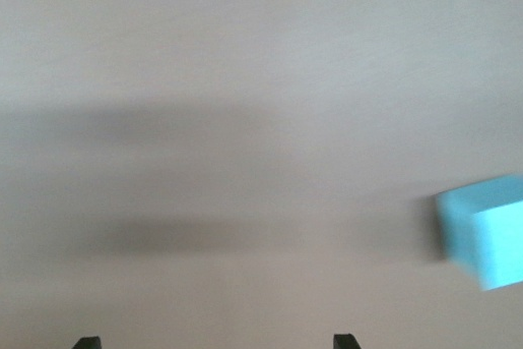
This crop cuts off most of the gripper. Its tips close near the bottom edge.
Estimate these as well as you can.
To bring the fingertips to the small light blue foam cube, the gripper must move 19 cm to the right, 3 cm up and 11 cm forward.
